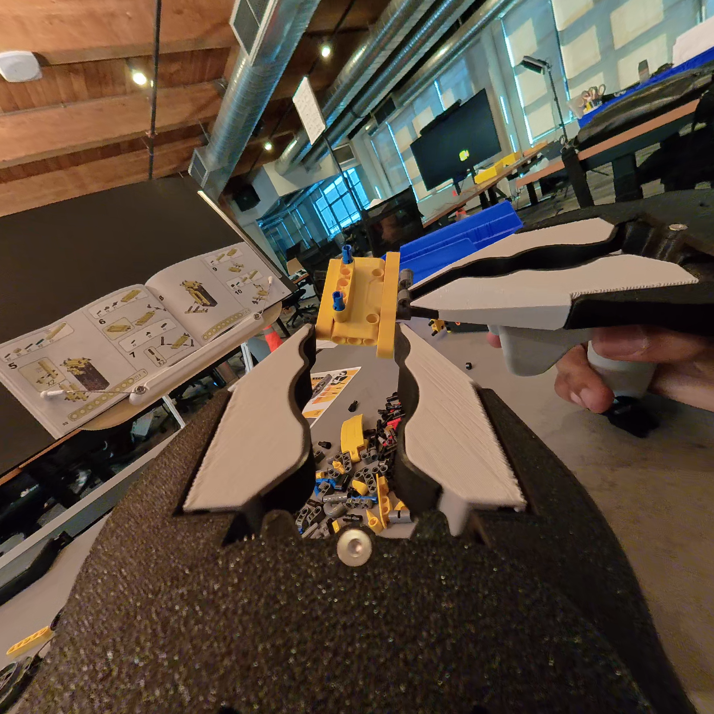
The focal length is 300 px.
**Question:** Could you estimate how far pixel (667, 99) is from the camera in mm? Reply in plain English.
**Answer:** About 1015 millimetres.

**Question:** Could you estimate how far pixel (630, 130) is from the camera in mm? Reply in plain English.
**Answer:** About 1094 millimetres.

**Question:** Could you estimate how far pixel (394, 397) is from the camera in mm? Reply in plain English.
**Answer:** About 344 millimetres.

